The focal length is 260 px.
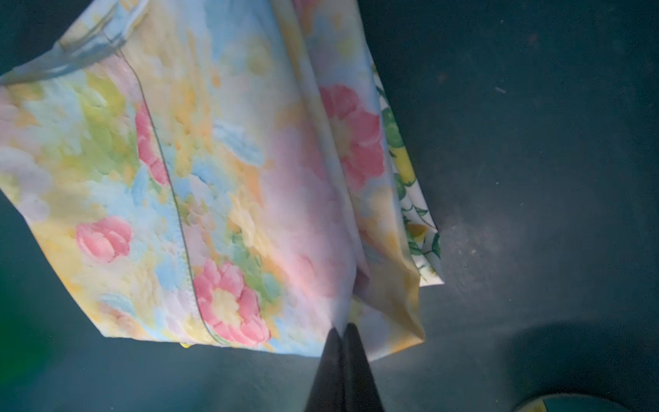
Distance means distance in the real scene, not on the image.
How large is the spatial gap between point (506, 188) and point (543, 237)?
35mm

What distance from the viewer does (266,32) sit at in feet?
0.281

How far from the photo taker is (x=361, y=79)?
108mm

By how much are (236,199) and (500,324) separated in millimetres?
178

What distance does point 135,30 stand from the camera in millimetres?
115

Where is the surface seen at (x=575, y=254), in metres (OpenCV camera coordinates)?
(0.134, 0.024, 0.138)

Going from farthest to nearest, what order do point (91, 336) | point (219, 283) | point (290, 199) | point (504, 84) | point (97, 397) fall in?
point (97, 397)
point (91, 336)
point (219, 283)
point (504, 84)
point (290, 199)

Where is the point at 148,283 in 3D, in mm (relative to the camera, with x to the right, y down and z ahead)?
(-108, 43, 161)

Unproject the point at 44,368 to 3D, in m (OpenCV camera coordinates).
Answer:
(-0.432, 0.230, 0.418)

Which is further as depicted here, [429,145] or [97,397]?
[97,397]

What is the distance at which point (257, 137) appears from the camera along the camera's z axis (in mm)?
94

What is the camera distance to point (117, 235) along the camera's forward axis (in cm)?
15.9

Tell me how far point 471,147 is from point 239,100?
11.2cm

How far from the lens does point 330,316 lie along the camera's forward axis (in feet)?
0.304

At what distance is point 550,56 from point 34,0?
29.6 cm

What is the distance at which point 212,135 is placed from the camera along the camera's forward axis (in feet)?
0.342

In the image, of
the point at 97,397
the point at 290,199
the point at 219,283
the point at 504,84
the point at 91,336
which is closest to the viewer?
the point at 290,199

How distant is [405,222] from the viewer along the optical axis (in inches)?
5.91

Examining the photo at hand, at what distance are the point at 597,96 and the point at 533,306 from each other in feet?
0.374

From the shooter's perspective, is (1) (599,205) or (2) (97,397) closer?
(1) (599,205)

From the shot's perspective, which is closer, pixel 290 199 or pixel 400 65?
pixel 290 199

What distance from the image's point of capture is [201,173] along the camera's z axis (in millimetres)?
123

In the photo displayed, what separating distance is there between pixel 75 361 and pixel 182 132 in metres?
0.443
